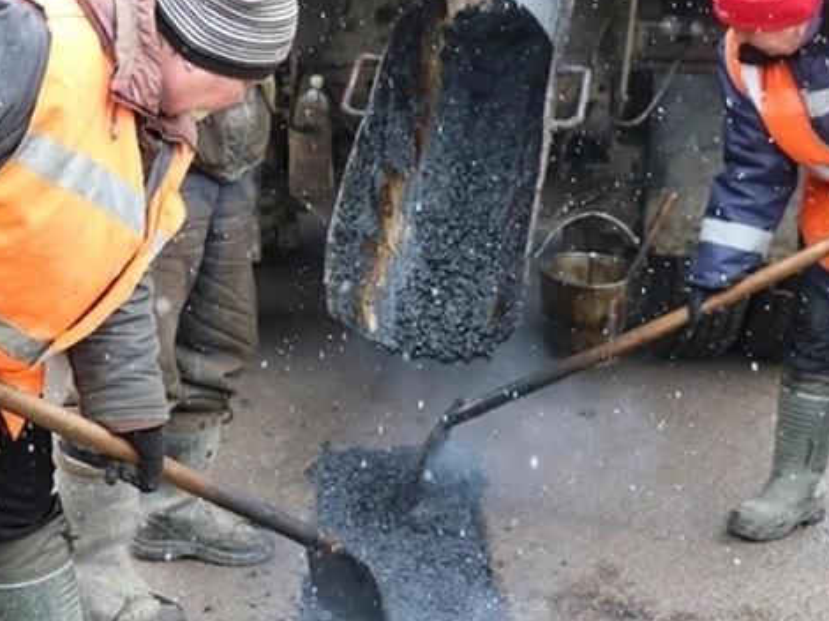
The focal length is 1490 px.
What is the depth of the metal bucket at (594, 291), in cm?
405.9
